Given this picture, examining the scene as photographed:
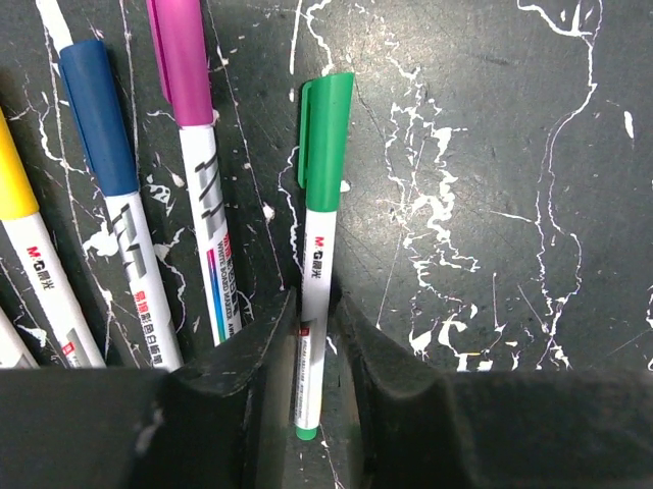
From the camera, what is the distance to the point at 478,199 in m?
0.142

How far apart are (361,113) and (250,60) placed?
0.037 metres

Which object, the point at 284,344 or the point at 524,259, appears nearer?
the point at 284,344

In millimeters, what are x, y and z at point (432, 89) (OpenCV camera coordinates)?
(36, -50, 126)

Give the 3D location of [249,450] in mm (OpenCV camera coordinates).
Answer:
(-11, 33, 65)

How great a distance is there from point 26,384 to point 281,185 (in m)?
0.106

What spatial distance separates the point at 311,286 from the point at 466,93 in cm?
8.1

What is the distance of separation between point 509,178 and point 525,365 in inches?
3.41

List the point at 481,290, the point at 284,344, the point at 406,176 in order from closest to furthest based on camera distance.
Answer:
the point at 284,344, the point at 406,176, the point at 481,290

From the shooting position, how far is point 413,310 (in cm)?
15.8

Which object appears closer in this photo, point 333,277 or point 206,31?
point 206,31

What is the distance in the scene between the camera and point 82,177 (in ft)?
0.413

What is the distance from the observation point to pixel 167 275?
0.142 meters

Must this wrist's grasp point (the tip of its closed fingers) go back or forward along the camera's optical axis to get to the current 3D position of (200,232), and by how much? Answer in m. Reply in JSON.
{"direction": "back", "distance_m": 0.022}

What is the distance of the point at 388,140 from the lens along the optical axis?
13.1 cm

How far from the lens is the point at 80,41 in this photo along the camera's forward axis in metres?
0.112

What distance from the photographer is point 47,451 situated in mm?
30

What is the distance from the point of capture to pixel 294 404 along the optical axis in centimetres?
16.7

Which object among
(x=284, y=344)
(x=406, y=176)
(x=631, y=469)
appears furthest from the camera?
(x=406, y=176)

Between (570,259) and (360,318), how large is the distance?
3.90 inches

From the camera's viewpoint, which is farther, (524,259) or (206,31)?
(524,259)

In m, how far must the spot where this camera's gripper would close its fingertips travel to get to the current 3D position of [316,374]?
0.030

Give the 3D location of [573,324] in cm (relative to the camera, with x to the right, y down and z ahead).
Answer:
(10.8, 3.3, 16.9)

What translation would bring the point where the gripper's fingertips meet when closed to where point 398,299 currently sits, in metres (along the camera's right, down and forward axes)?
(0.032, 0.001, 0.006)

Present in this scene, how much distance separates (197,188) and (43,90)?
0.052 m

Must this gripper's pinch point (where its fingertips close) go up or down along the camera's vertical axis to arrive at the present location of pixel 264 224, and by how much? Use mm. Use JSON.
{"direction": "up", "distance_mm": 27}

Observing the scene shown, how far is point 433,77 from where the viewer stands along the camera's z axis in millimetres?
125
